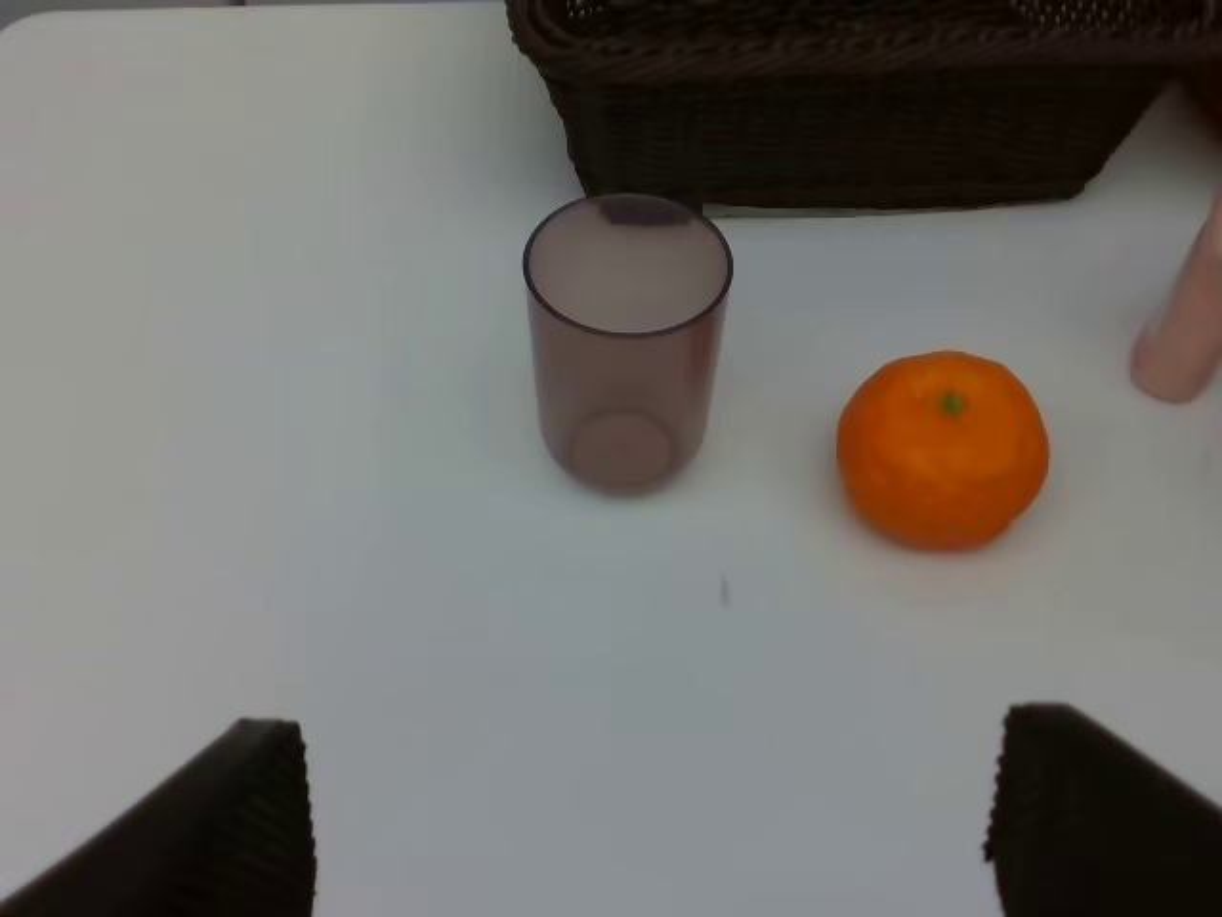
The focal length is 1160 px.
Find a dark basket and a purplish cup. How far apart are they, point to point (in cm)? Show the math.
Dark basket: pixel (841, 134), depth ~ 49.5 cm
Purplish cup: pixel (627, 341), depth ~ 36.7 cm
Difference in the image plane ~ 13.6 cm
Depth difference = 49.5 - 36.7 = 12.8 cm
Distance = sqrt(difference in the image plane**2 + depth difference**2) = sqrt(13.6**2 + 12.8**2) = 18.7 cm
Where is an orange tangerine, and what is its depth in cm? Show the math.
Location: (944, 451)
Edges: (837, 451), (1049, 451)
Apparent size = 1049 - 837 = 212 px
Actual size ~ 7.3 cm
Distance from the camera = focal length * actual size / apparent size = 1160 * 7.3 / 212 = 39.9 cm
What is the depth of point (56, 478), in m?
0.44
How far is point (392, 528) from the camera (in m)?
0.43
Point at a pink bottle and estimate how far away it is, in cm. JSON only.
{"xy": [1186, 325], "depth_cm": 45.3}
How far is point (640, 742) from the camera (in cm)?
38.6
